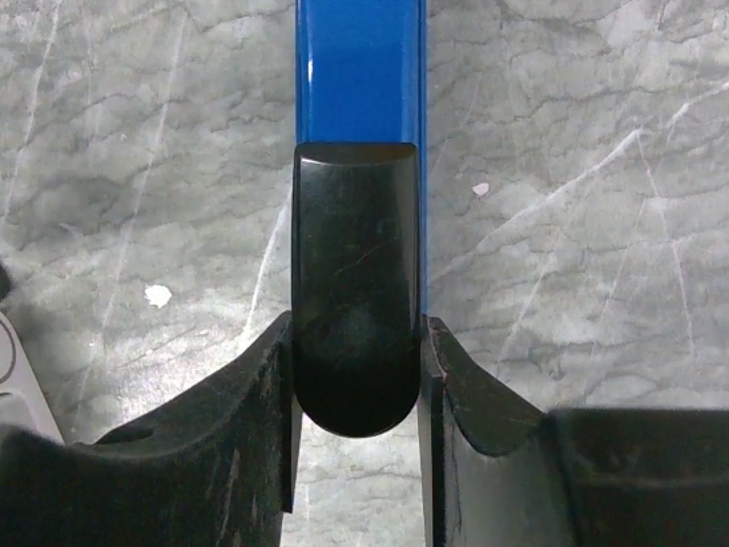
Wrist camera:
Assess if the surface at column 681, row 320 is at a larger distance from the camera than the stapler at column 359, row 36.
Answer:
yes
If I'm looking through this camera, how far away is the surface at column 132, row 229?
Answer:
about 16.6 centimetres
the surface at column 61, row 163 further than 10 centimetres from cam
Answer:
yes
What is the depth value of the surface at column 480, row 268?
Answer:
about 16.6 centimetres
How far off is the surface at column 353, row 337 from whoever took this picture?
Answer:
about 12.1 centimetres
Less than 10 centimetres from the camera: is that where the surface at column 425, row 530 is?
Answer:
no
